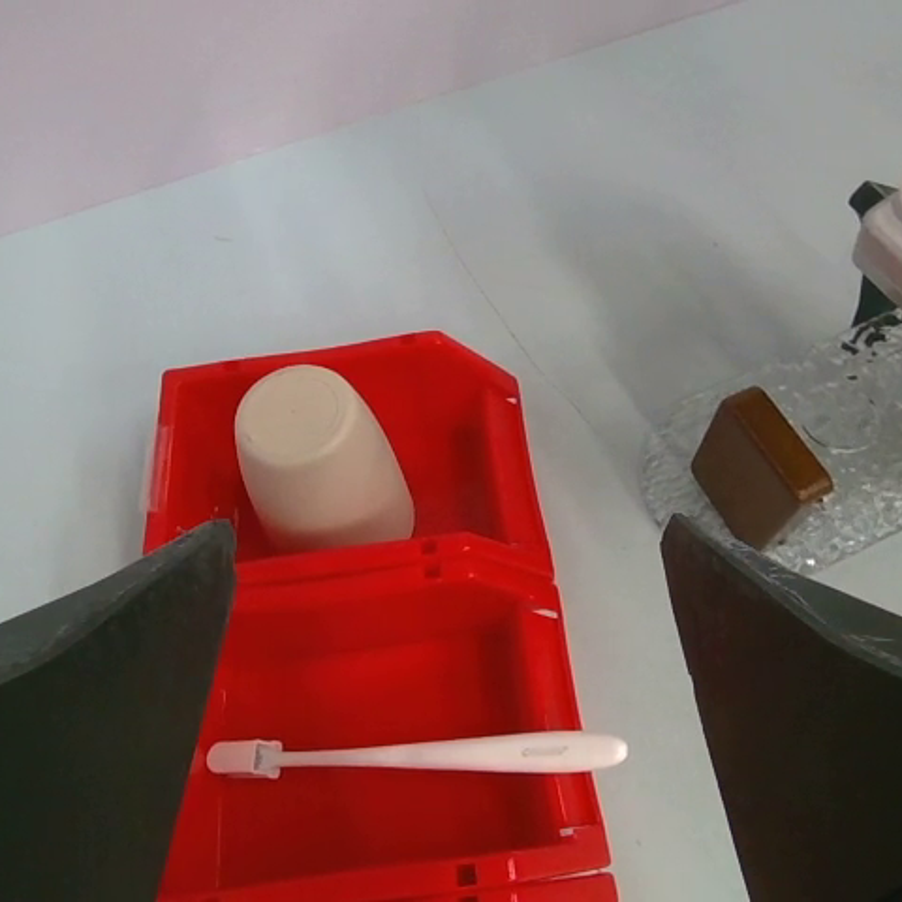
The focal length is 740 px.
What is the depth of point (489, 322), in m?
0.464
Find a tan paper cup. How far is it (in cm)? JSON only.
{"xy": [320, 459], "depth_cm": 32.7}
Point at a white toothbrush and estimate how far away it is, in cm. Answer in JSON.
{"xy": [418, 754], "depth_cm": 29.7}
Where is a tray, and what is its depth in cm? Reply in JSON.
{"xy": [831, 433], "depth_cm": 39.7}
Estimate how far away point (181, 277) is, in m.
0.498
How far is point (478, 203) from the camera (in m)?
0.517
